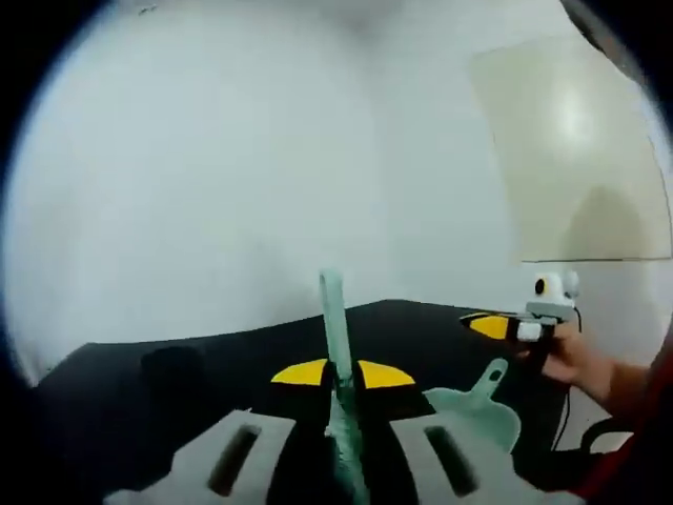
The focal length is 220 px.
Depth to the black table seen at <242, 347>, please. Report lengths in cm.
45.9 centimeters.
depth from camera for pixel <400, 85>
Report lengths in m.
0.759 meters.
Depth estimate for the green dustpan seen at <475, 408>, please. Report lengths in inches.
7.5 inches.
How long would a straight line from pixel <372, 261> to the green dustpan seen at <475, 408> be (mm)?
707 millimeters.
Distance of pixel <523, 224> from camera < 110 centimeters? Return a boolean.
True
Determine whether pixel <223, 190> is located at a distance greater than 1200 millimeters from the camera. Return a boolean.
False
